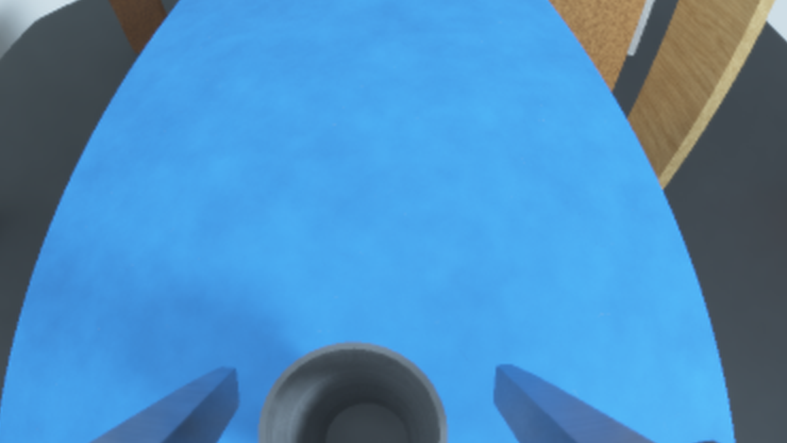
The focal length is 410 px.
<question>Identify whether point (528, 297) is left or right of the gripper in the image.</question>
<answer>Right.</answer>
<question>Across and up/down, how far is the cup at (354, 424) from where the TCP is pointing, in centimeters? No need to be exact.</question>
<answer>Left: 1 cm and down: 5 cm.</answer>
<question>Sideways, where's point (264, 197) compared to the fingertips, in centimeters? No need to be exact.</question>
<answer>Left: 8 cm.</answer>
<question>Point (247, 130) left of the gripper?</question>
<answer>Yes.</answer>
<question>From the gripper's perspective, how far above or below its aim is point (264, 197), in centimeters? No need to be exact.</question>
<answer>Up: 9 cm.</answer>
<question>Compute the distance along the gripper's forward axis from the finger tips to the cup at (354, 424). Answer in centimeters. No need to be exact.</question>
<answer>About 5 cm.</answer>
